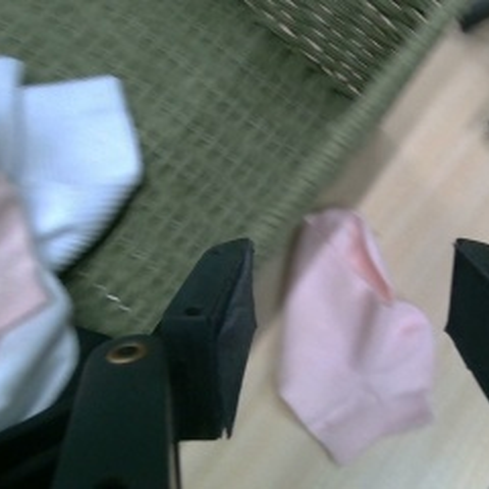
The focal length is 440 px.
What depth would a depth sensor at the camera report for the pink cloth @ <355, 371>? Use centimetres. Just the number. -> 25.9
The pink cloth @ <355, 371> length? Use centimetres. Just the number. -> 13.7
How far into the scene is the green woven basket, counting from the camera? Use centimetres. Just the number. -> 27.7
